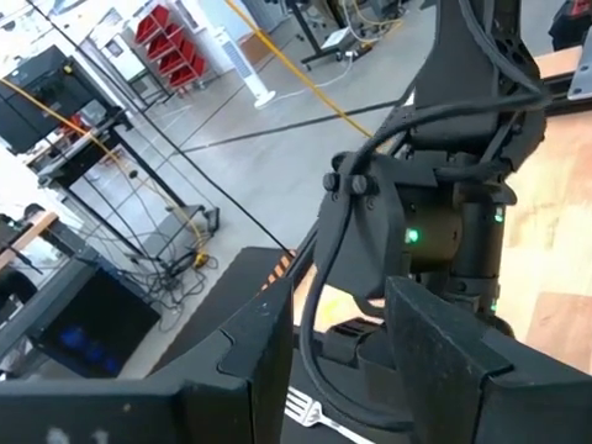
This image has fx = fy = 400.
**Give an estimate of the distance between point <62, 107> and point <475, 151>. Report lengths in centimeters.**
The real-world distance between point <62, 107> and point <475, 151> is approximately 277.5 cm.

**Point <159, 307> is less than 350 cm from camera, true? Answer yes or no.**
Yes

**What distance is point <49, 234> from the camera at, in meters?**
Point <49, 234> sits 2.412 m from the camera.

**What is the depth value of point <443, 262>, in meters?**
In this image, the depth of point <443, 262> is roughly 0.221 m.

